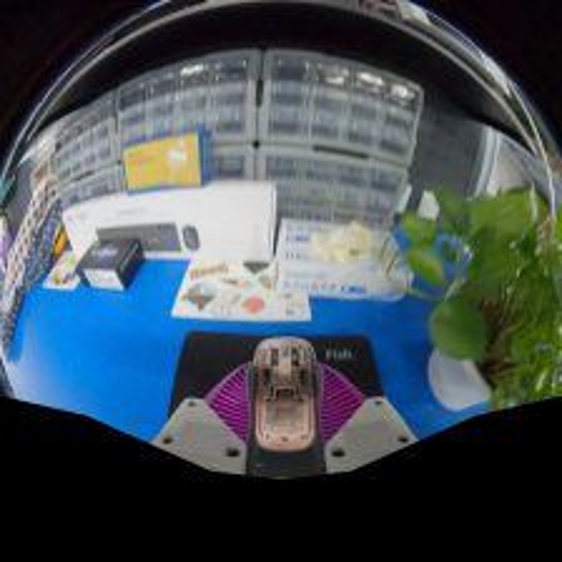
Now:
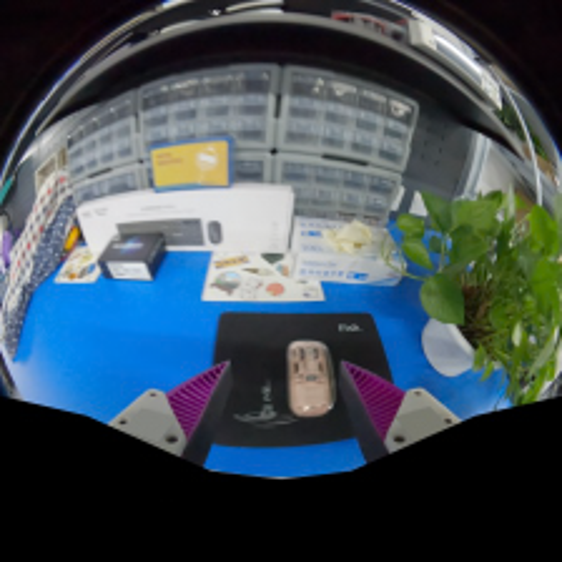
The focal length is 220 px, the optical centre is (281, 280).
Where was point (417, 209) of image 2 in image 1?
[427, 210]
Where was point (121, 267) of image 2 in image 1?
[96, 274]
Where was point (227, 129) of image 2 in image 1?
[203, 122]
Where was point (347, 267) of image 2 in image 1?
[340, 279]
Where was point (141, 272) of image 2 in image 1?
[114, 281]
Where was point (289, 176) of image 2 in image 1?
[275, 173]
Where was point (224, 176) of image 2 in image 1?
[196, 175]
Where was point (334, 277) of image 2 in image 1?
[325, 290]
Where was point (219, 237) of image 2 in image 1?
[196, 242]
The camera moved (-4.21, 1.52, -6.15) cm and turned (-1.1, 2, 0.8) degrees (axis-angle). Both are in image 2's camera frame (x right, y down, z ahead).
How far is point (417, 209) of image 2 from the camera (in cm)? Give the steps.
Same point in image 1: (427, 210)
Lens distortion: too large to triangulate
Depth ≈ 61.2 cm
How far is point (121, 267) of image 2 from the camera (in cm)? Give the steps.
Same point in image 1: (96, 274)
Lens distortion: too large to triangulate
Depth ≈ 34.8 cm
